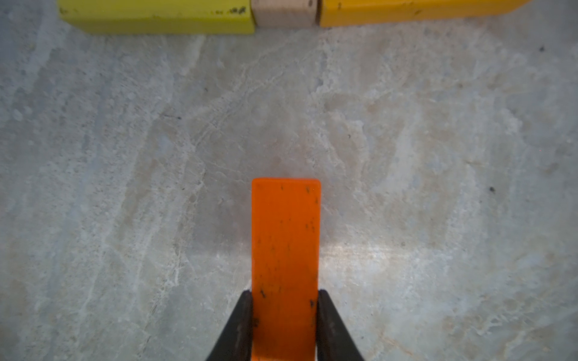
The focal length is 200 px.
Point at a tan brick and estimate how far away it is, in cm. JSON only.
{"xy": [284, 12], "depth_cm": 9.0}
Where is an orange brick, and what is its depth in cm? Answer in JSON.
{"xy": [285, 238], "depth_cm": 8.3}
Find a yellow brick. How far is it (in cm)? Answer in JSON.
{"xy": [156, 15], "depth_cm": 9.2}
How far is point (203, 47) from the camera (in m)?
0.11
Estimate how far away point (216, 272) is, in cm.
13.2
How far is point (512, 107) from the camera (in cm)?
10.6
